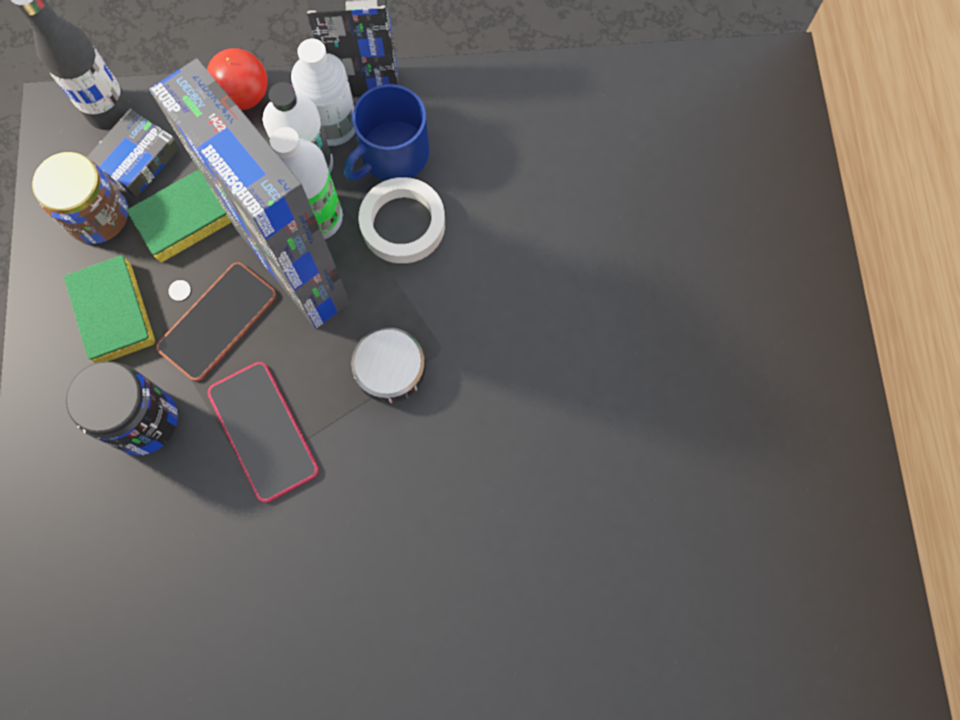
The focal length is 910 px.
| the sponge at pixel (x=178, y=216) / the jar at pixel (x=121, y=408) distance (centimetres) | 28.0 |
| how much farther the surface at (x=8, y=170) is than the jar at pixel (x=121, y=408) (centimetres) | 107.6 |
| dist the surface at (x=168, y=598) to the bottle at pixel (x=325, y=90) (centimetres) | 61.0 |
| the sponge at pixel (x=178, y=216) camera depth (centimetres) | 111.7 |
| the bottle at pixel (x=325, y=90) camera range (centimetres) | 106.6 |
